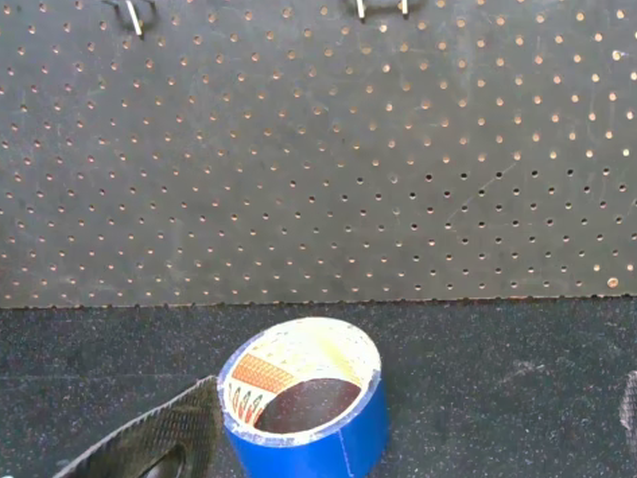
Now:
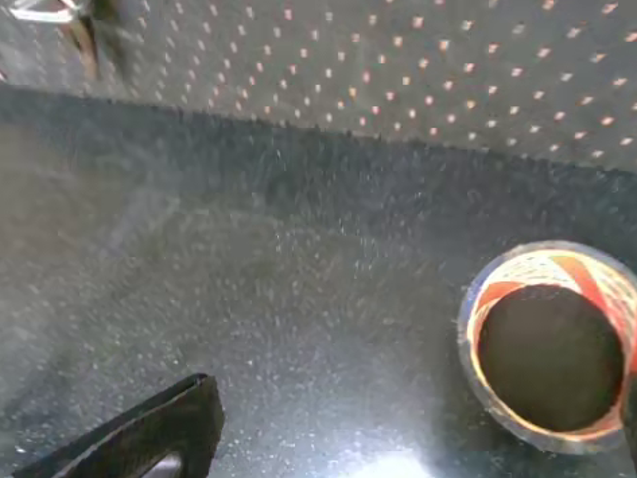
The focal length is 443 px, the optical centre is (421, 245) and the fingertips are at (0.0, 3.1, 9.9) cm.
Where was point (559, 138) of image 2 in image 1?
[326, 280]
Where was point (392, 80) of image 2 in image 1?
[200, 250]
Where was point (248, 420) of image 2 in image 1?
out of view
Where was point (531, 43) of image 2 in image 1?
[289, 209]
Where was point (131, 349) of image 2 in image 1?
out of view
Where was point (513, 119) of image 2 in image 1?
[290, 270]
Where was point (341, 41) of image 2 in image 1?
[161, 222]
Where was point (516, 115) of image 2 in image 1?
[291, 266]
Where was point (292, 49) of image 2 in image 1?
[122, 234]
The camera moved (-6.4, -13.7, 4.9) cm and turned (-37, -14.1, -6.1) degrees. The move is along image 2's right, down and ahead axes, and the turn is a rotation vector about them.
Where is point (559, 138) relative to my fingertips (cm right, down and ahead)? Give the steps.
Match in image 1: (326, 280)
Lens distortion: small
Corrected for the turn = (326, 280) rotated by (37, 14.1, 6.1) degrees = (447, -42)
Disparity in y = -42 − 138 = -180 px
Pixels from centre = -42 − 245 = -287 px
Depth = (focal length × move down − pixels from centre × move ahead) ÷ disparity = (443 × (-13.7) − (-287) × 4.9) ÷ (-180) = (-6069.1 − (-1406.3)) ÷ (-180) = -4662.8 ÷ (-180) = 25.9 cm
Right of the camera = (x − centre x) × depth ÷ focal length = (559 − 421) × 25.9 ÷ 443 = 8.1 cm
Down from the camera = (y − centre y) × depth ÷ focal length = (138 − 245) × 25.9 ÷ 443 = -6.3 cm
Offset = (right, down, depth) − fingertips = (8.1, -6.3, 25.9) − (0.0, 3.1, 9.9) = (8.1, -9.4, 16.0) cm
Would the fingertips close on that exact spot? no
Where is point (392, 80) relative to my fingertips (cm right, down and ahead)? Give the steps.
Match in image 1: (200, 250)
Lens distortion: small
Corrected for the turn = (200, 250) rotated by (37, 14.1, 6.1) degrees = (308, -89)
Disparity in y = -89 − 80 = -169 px
Pixels from centre = -89 − 245 = -334 px
Depth = (focal length × move down − pixels from centre × move ahead) ÷ disparity = (443 × (-13.7) − (-334) × 4.9) ÷ (-169) = (-6069.1 − (-1636.6)) ÷ (-169) = -4432.5 ÷ (-169) = 26.2 cm
Right of the camera = (x − centre x) × depth ÷ focal length = (392 − 421) × 26.2 ÷ 443 = -1.7 cm
Down from the camera = (y − centre y) × depth ÷ focal length = (80 − 245) × 26.2 ÷ 443 = -9.8 cm
Offset = (right, down, depth) − fingertips = (-1.7, -9.8, 26.2) − (0.0, 3.1, 9.9) = (-1.7, -12.9, 16.3) cm
Would the fingertips close on that exact spot? no
